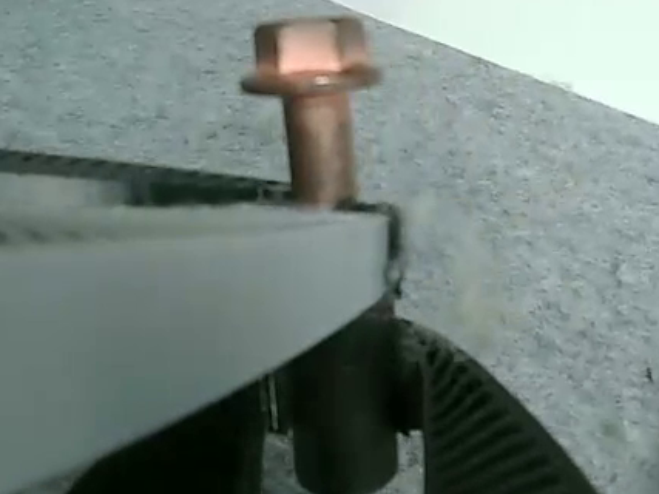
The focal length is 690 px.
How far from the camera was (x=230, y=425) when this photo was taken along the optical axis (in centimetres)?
10.1

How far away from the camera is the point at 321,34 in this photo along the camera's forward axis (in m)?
0.103

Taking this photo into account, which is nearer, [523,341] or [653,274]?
[523,341]

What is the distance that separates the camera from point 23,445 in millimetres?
58

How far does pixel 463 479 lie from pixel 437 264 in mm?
221

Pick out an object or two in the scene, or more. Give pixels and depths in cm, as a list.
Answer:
- dark sleeve (344, 414): 11.6 cm
- bolt (312, 67): 10.3 cm

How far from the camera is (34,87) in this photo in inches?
15.83

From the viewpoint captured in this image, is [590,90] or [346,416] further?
[590,90]

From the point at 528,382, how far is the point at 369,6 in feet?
1.140

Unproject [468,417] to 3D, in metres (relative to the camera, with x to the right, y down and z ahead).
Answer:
(0.020, 0.025, 0.102)

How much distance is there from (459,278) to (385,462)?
18.8 centimetres

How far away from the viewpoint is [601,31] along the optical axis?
0.423 metres

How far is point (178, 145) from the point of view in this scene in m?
0.367

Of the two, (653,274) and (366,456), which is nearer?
(366,456)

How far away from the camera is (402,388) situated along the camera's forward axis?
0.398ft

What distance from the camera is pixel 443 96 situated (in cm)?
43.8

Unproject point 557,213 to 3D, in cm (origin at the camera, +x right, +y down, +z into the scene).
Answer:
(11.6, -1.7, 34.7)

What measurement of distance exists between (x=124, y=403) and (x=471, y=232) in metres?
0.278
